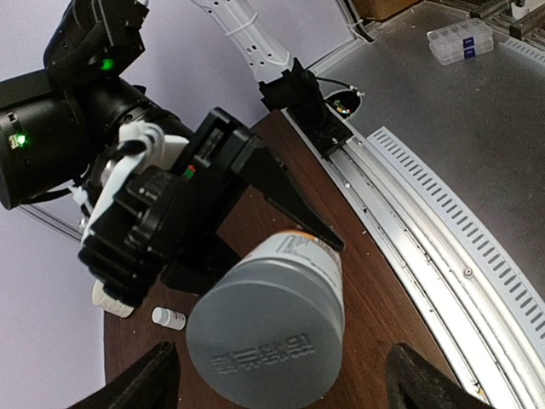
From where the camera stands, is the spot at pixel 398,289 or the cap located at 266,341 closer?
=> The cap located at 266,341.
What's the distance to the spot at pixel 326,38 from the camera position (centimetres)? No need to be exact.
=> 63 cm.
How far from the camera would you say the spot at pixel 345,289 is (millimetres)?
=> 365 mm.
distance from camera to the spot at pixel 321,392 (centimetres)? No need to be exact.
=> 8 cm.
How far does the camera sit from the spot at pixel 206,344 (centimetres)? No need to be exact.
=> 8 cm.
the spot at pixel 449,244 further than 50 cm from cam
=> No.
